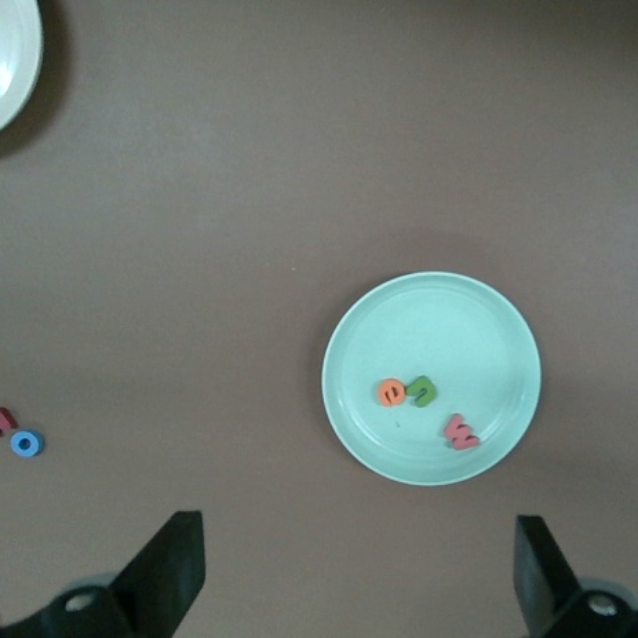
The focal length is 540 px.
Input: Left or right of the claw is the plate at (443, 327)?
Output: Right
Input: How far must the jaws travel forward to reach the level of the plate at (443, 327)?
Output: ~33.3cm
